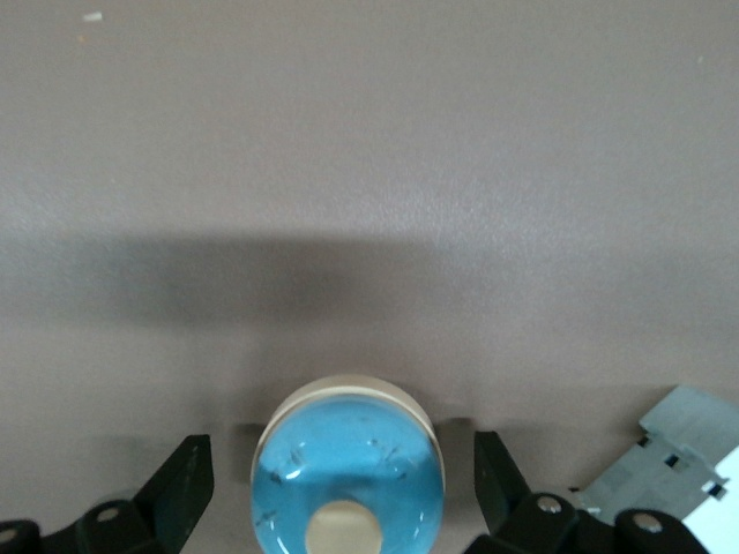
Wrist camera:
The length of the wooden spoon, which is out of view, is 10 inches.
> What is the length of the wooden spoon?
The wooden spoon is 10 inches long.
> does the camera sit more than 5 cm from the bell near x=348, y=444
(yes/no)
yes
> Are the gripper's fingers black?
Yes, the gripper's fingers are black.
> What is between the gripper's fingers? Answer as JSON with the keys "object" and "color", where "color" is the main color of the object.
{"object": "round, shiny object with a pale rim and a pale knob", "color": "blue"}
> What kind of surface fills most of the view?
It is a plain, smooth grey surface.
